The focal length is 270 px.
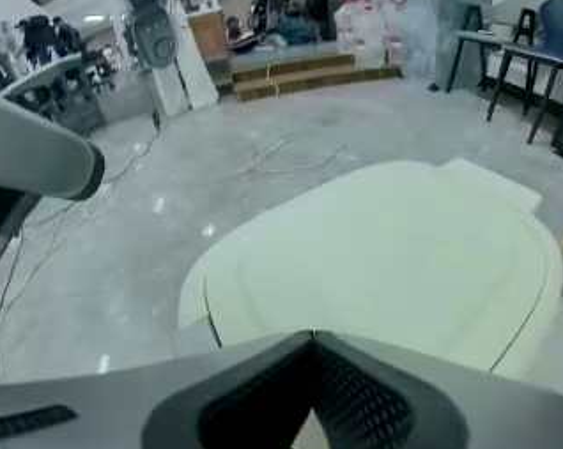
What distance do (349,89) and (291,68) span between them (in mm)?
662

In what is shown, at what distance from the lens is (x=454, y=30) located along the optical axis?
1.330 m

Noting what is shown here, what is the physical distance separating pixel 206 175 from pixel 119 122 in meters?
1.974

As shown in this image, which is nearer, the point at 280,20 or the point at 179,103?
the point at 179,103

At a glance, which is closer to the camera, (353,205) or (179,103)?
(353,205)

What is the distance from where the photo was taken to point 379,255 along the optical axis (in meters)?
0.153

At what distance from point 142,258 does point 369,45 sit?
228.9 centimetres

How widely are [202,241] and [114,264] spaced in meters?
0.329

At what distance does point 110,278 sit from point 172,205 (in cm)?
37.0

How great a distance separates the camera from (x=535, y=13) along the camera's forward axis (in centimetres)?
80.0

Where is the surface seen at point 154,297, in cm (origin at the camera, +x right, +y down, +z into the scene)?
(-35.4, 20.5, 71.7)

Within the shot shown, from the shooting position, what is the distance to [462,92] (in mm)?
1539

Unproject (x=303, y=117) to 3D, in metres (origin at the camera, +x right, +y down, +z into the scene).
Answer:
(0.124, -0.647, 1.532)

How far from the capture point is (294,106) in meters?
1.716

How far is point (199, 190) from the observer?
110.7 cm

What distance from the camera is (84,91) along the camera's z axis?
7.531ft

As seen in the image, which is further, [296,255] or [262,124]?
[262,124]

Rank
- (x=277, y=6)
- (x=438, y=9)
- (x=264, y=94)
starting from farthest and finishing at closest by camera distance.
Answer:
(x=277, y=6)
(x=264, y=94)
(x=438, y=9)

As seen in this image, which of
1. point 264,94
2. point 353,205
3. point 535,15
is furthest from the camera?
point 264,94

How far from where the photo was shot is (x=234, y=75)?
2195mm

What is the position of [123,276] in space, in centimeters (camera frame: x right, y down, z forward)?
(-50.5, 16.9, 80.3)

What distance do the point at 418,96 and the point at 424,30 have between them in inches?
20.90

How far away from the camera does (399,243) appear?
16.1cm
